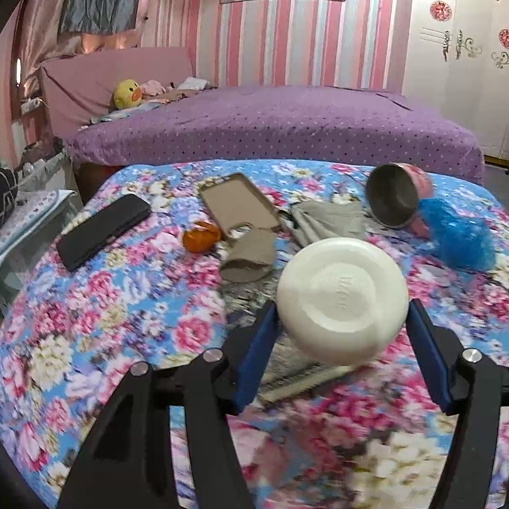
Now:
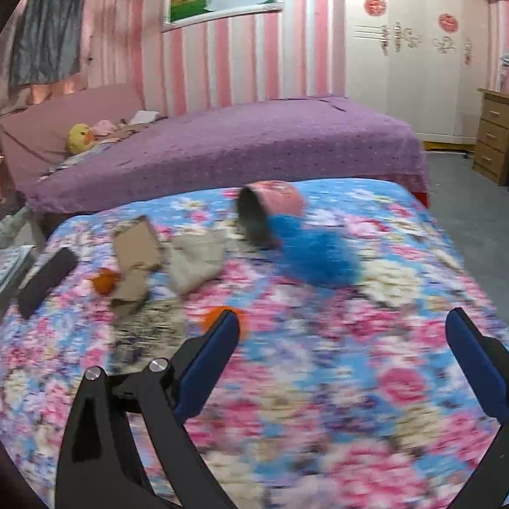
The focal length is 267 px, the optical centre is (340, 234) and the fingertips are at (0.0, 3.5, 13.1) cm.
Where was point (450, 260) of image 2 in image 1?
out of view
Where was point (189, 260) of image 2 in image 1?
[328, 228]
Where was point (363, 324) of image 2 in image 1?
[500, 306]
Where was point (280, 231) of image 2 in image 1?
[436, 214]
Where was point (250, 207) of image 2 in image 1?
[379, 186]
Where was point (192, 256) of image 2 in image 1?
[331, 225]
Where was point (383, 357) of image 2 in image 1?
out of view
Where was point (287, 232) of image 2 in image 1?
[445, 216]
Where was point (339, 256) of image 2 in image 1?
[488, 244]
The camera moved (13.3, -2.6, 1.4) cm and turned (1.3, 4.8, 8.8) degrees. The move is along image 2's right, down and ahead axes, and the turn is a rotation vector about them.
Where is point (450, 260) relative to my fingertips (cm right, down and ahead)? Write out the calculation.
Match in image 1: out of view, so can't triangulate
Depth by eye ≈ 30.2 cm
Right of the camera ≈ 13.2 cm
Down from the camera ≈ 3.2 cm
From the fingertips = (right, down, depth) − fingertips = (13.2, 3.2, 30.2) − (0.0, 3.5, 13.1) = (13.2, -0.3, 17.1) cm
Is that point where the fingertips would close? no
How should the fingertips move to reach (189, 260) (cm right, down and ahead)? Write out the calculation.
Match in image 1: (328, 228)
Lens distortion: too large to triangulate
Depth by eye ≈ 26.7 cm
Right of the camera ≈ -17.2 cm
Down from the camera ≈ 3.0 cm
From the fingertips = (right, down, depth) − fingertips = (-17.2, 3.0, 26.7) − (0.0, 3.5, 13.1) = (-17.2, -0.5, 13.6) cm
Is that point where the fingertips would close? no
